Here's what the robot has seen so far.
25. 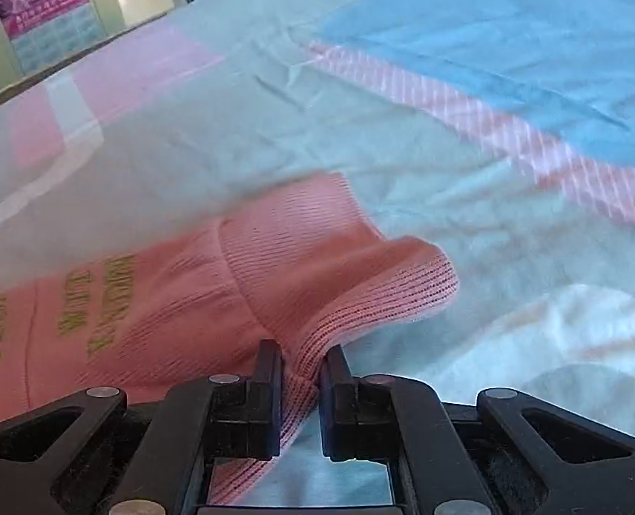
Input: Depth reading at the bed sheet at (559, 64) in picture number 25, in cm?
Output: approximately 26.1 cm
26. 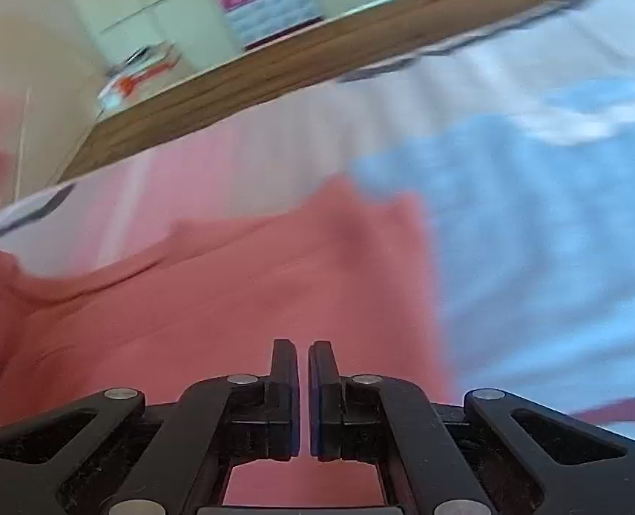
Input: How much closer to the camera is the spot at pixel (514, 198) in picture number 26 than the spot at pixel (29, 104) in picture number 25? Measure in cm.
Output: 9.4 cm
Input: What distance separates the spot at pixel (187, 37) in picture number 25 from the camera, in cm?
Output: approximately 40.0 cm
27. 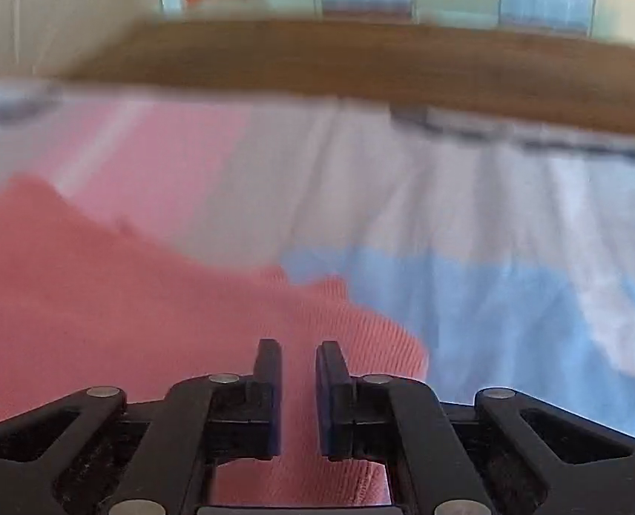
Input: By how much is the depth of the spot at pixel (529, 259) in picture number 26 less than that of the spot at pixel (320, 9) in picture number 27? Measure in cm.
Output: 207.2 cm
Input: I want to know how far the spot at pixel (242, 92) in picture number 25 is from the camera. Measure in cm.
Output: approximately 31.0 cm
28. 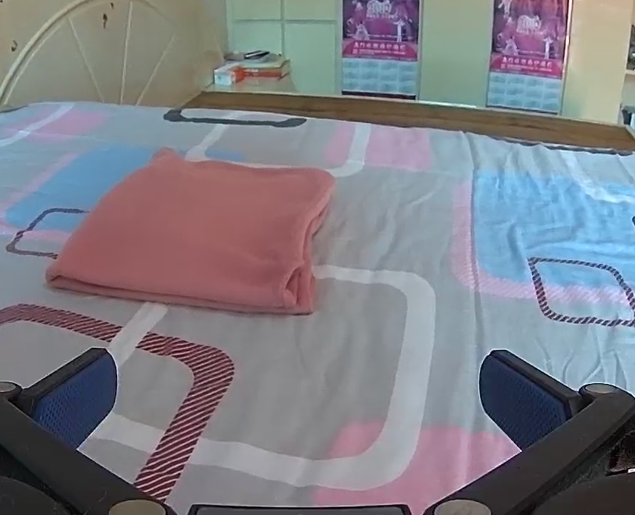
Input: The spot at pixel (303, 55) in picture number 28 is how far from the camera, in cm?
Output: approximately 292.3 cm
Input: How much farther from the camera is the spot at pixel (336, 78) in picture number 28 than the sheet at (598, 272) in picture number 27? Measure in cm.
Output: 268.6 cm
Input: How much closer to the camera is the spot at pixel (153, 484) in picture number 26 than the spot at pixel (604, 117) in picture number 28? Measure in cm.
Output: 270.3 cm
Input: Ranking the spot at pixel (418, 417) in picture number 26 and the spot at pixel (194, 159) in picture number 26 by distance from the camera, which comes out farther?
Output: the spot at pixel (194, 159) in picture number 26
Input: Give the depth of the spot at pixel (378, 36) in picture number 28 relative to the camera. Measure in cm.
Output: approximately 279.2 cm
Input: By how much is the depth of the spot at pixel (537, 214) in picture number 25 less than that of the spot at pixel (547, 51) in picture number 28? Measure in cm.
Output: 245.2 cm
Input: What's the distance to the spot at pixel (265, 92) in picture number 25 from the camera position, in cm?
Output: approximately 30.2 cm
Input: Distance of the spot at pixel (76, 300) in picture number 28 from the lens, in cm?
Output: approximately 48.6 cm
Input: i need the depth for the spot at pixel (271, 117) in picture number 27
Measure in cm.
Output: approximately 41.5 cm
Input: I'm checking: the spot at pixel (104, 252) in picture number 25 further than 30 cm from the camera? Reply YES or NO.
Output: NO
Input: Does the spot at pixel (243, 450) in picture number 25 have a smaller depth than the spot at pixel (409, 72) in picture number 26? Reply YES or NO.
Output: YES
